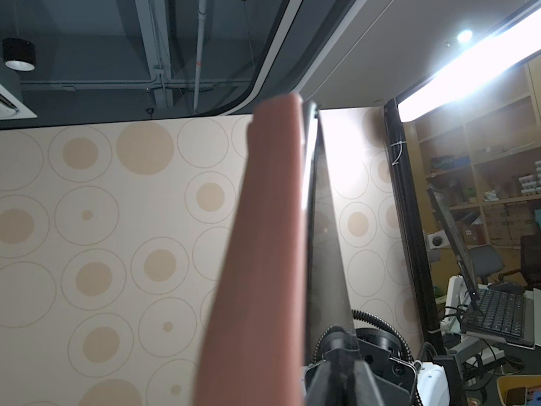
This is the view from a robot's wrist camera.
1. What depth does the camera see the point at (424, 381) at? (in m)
approx. 0.431 metres
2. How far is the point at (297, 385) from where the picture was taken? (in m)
approx. 0.067 metres
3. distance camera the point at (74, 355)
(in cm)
approx. 66.0 centimetres
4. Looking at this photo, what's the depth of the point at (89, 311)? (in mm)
approx. 671 millimetres
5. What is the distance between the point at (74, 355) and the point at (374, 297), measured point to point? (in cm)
approx. 61.7 centimetres
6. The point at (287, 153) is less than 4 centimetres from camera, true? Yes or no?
no
